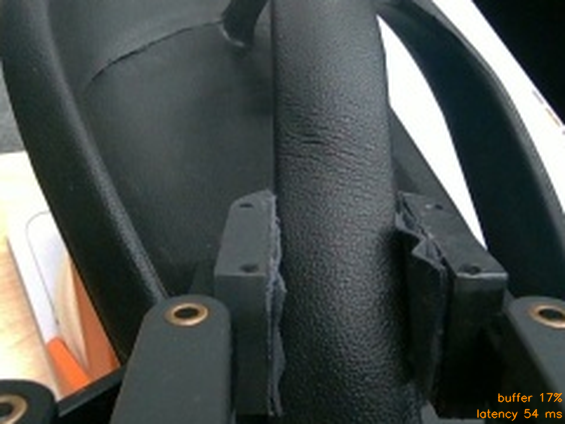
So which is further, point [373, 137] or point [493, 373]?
Looks like point [373, 137].
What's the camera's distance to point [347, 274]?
That's 3.7 inches.
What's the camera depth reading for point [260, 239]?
The depth is 3.4 inches.
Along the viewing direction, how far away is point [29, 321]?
It's about 10.9 inches away.
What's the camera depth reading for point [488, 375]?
Point [488, 375] sits about 3.0 inches away.
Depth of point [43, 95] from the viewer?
That's 4.1 inches.
